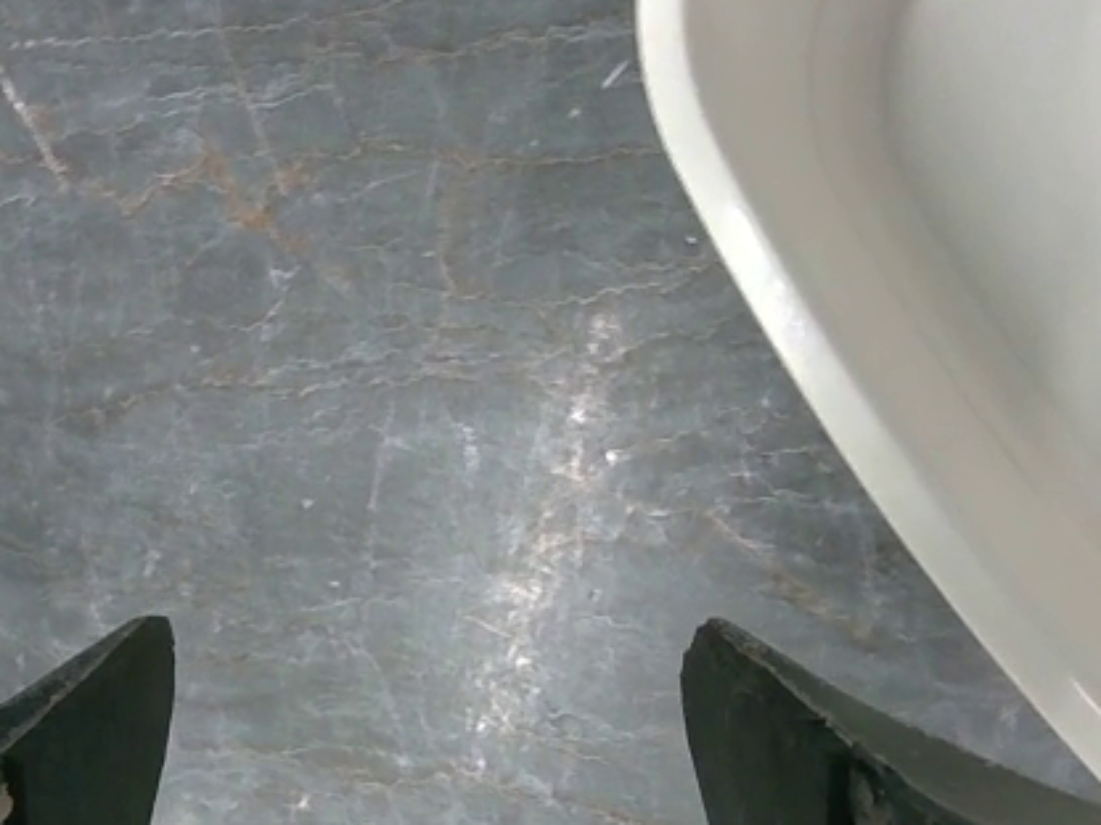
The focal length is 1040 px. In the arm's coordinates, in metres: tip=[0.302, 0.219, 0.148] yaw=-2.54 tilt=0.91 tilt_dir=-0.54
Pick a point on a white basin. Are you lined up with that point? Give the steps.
White basin: pixel (977, 117)
Spot straight below the gripper: (667, 547)
Offset right in the image ≈ 0.070 m
Offset up in the image ≈ 0.098 m
Image right, in the arm's axes = (cos(yaw), sin(yaw)) = (cos(-2.54), sin(-2.54)) = (-0.824, -0.566)
Image up, in the arm's axes = (-sin(yaw), cos(yaw)) = (0.566, -0.824)
Move = offset right × image right + offset up × image up = 0.070 × (-0.824, -0.566) + 0.098 × (0.566, -0.824) = (-0.002, -0.120) m
New position = tip + move = (0.302, 0.219) + (-0.002, -0.120) = (0.300, 0.099) m
Distance to move = √((-0.002)² + (-0.120)²) = 0.120 m
Lined up (within 0.02 m)? 0.120 ≥ 0.02, so no
